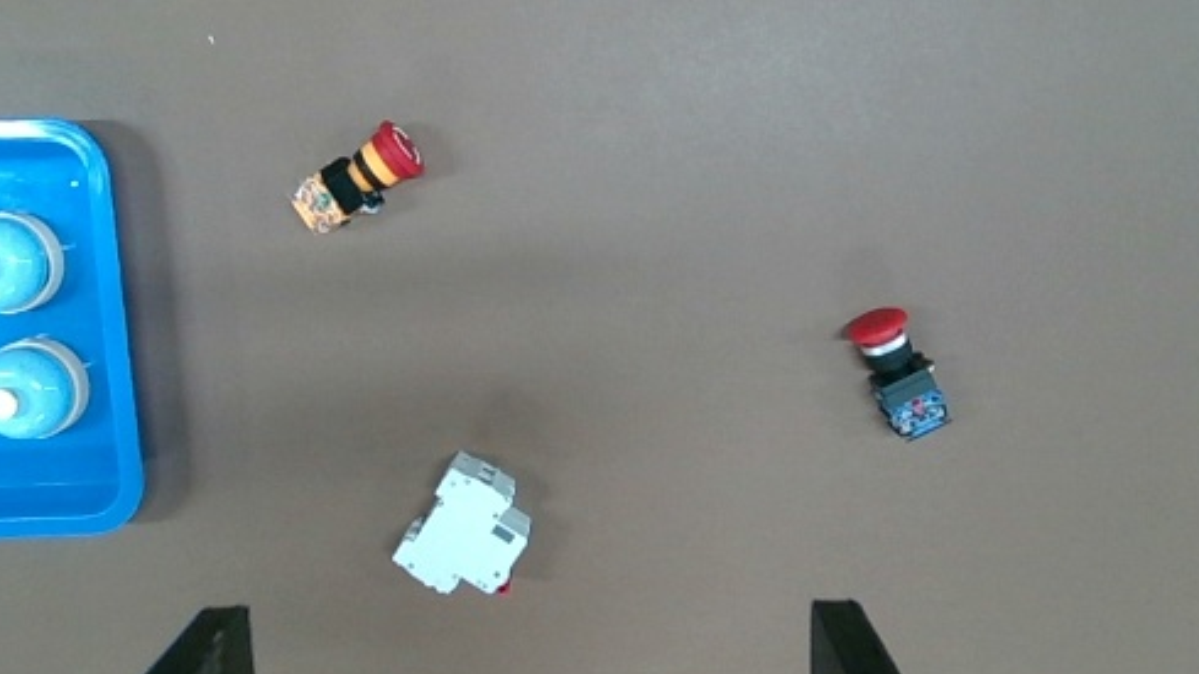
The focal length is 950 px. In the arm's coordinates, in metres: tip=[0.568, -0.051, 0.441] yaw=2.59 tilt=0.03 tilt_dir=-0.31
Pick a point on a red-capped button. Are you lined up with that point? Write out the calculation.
Red-capped button: at (879, 327)
Where the gripper would land: (593, 283)
Error right in the picture ~ 0.173 m
Error up in the picture ~ -0.023 m
Picture right, in the arm's axes = (cos(yaw), sin(yaw)) = (cos(2.59), sin(2.59)) = (-0.852, 0.524)
Picture up, in the arm's axes = (-sin(yaw), cos(yaw)) = (-0.524, -0.852)
Move = error right * picture right + error up * picture up = 0.173 * (-0.852, 0.524) + (-0.023) * (-0.524, -0.852) = (-0.135, 0.110) m
Goal = tip + move = (0.568, -0.051) + (-0.135, 0.110) = (0.433, 0.059) m
Length of the move = sqrt((-0.135)**2 + 0.110**2) = 0.174 m
Lined up (within 0.02 m)? 0.174 >= 0.02, so no
